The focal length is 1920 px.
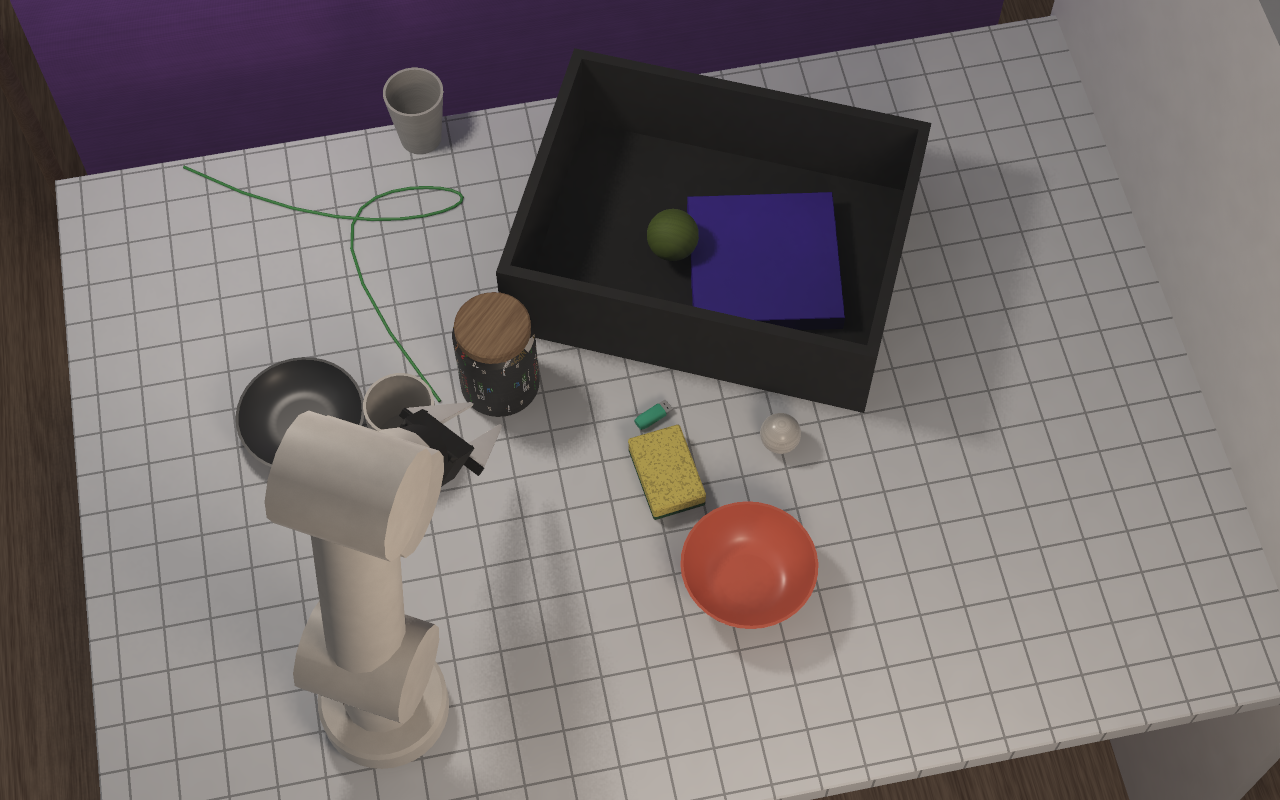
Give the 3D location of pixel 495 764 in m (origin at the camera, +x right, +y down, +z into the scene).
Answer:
(-0.140, 0.353, 1.863)

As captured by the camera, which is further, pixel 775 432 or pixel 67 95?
pixel 67 95

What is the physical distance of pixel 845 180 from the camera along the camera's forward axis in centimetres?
217.9

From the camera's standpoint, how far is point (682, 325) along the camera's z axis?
77.99 inches

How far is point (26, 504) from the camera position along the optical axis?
276.2cm

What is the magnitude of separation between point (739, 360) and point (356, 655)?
0.548 m

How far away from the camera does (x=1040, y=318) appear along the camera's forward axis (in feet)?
6.880

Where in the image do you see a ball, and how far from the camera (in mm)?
(780, 433), 1986 mm

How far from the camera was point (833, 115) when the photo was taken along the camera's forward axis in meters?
2.086

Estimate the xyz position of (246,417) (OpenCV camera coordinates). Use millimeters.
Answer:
(-414, 18, 2022)

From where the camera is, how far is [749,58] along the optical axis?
253.8cm

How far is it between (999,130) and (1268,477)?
0.531 meters

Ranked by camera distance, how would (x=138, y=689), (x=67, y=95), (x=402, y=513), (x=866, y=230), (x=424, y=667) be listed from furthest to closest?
(x=67, y=95), (x=866, y=230), (x=138, y=689), (x=424, y=667), (x=402, y=513)

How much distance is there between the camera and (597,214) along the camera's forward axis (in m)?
2.158

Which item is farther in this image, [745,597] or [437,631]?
[745,597]

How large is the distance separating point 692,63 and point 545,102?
35.2 cm

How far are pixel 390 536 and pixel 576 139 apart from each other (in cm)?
79.7

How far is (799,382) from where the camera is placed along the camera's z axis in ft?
6.632
